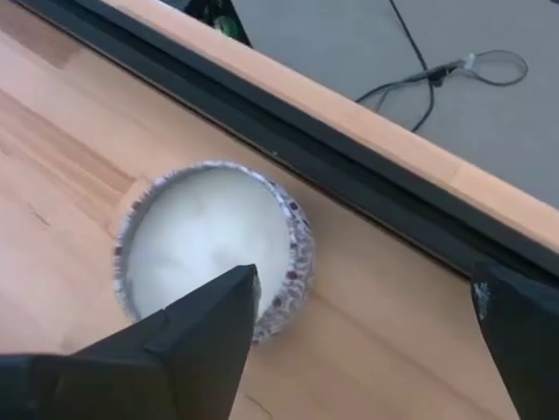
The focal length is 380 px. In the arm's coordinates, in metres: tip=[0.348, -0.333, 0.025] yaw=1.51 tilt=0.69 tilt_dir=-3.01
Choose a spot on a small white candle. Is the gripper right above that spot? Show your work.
Small white candle: at (207, 252)
Spot straight below the gripper: (375, 287)
Error right in the picture: about -0.052 m
Error up in the picture: about 0.009 m
Picture right, in the arm's axes = (cos(yaw), sin(yaw)) = (cos(1.51), sin(1.51)) = (0.061, 0.998)
Picture up, in the arm's axes = (-sin(yaw), cos(yaw)) = (-0.998, 0.061)
Move = error right * picture right + error up * picture up = -0.052 * (0.061, 0.998) + 0.009 * (-0.998, 0.061) = (-0.012, -0.051) m
New position = tip + move = (0.348, -0.333) + (-0.012, -0.051) = (0.336, -0.384) m
Length of the move = sqrt((-0.012)^2 + (-0.051)^2) = 0.052 m
Lined up (within 0.02 m)? 0.052 >= 0.02, so no
